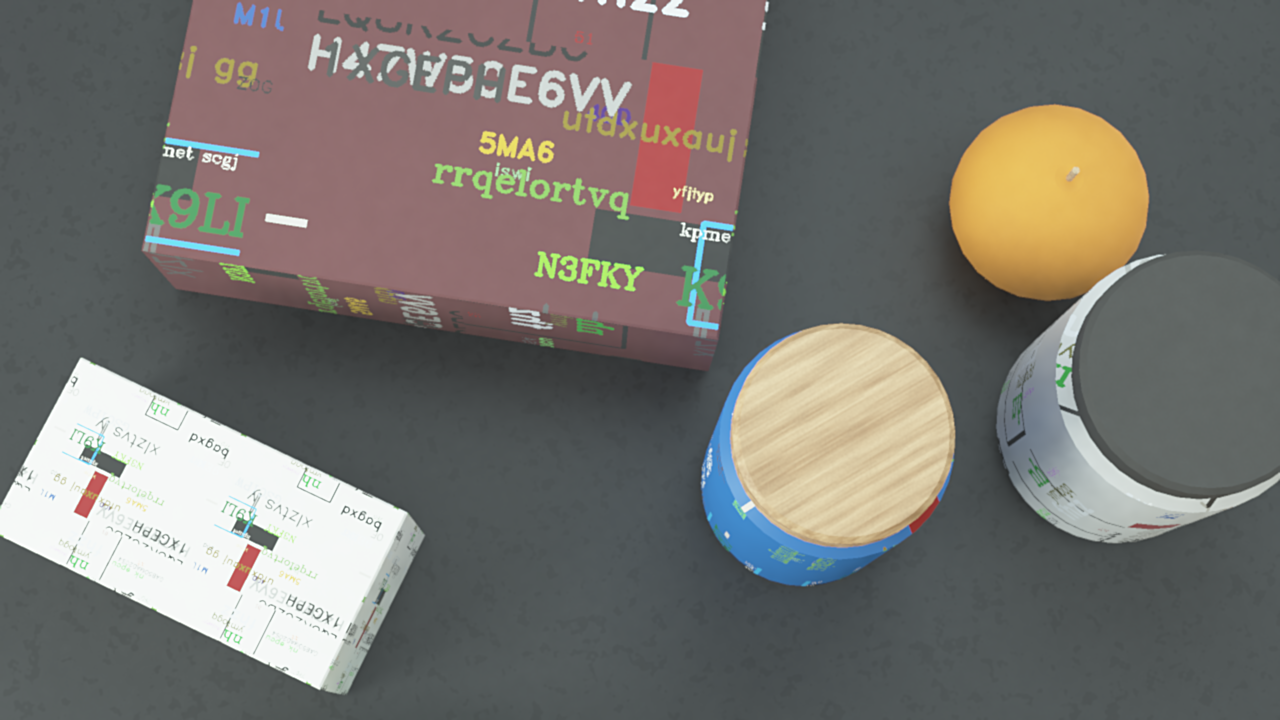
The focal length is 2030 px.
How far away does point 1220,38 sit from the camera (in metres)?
0.80

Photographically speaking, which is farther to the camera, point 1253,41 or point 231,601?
point 1253,41

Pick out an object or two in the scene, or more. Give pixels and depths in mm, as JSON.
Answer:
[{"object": "box", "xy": [210, 528], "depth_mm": 676}]

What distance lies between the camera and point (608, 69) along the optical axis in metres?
0.72

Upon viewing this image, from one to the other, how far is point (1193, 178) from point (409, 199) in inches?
11.98

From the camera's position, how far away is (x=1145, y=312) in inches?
25.46

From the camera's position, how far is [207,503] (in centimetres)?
67.8

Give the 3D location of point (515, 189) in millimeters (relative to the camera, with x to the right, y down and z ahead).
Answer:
(-44, -60, 714)

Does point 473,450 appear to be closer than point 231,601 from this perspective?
No

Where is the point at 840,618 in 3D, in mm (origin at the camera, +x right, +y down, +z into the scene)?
(74, 96, 749)

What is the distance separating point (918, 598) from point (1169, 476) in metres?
0.14

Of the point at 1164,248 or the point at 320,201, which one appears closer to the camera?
the point at 320,201

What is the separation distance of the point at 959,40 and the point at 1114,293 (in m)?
0.18

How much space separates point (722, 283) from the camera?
0.71 meters

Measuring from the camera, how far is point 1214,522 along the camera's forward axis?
0.76 meters

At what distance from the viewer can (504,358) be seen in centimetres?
76.5

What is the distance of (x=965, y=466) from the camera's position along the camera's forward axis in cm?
76.1

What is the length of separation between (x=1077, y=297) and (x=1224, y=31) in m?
0.12
